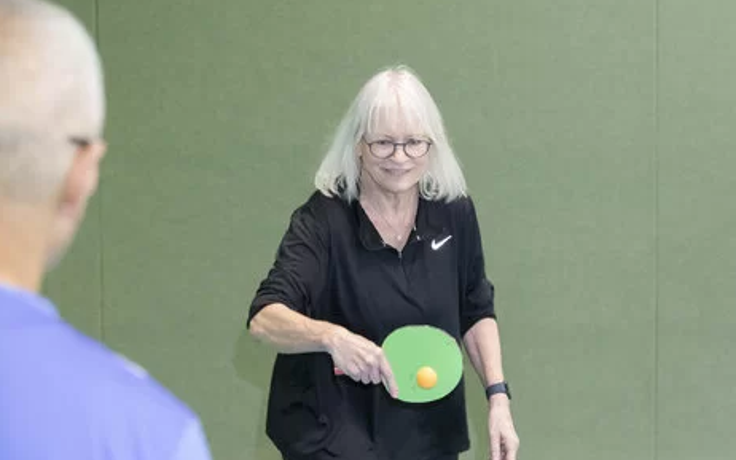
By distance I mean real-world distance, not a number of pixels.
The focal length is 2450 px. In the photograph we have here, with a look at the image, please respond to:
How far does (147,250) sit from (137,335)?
0.33 metres

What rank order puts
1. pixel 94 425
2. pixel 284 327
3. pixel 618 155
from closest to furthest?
pixel 94 425 < pixel 284 327 < pixel 618 155

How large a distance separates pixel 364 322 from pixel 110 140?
3.62 m

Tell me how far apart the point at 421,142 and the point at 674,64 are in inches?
128

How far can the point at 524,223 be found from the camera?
9.07 m

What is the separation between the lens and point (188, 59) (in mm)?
9176

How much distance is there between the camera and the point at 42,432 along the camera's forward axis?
5.33 ft

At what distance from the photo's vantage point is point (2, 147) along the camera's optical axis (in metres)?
1.65

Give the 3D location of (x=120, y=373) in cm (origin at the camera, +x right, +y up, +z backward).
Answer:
(-17, -10, -169)

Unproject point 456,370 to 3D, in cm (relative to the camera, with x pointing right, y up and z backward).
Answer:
(20, -32, -567)

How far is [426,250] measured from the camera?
594 cm

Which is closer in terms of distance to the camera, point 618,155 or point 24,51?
point 24,51

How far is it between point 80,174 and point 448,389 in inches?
157

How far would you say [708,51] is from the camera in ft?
29.0

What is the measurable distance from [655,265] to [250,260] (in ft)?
4.99

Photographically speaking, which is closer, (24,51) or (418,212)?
(24,51)

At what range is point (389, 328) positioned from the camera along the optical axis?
5.85 meters

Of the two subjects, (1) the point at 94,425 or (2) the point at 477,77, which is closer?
(1) the point at 94,425

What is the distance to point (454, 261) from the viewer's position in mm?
6008

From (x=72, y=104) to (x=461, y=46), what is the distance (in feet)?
24.0

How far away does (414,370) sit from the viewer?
5629 millimetres

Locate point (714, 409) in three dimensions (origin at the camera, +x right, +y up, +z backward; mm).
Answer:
(1284, -667, -9086)

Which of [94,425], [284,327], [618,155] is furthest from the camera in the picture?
[618,155]
